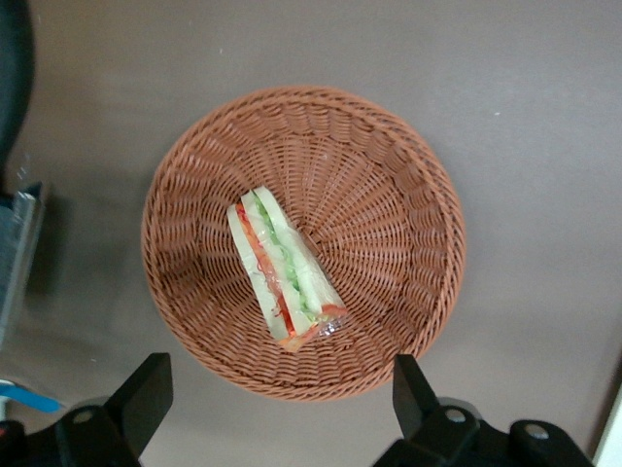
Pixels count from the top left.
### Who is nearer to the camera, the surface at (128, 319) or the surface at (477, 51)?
The surface at (477, 51)

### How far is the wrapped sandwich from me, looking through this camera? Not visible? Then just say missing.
30.1 centimetres

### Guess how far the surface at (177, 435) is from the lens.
46.2 centimetres

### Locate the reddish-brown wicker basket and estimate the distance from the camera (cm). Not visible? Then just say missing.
(408, 185), 34.1 centimetres

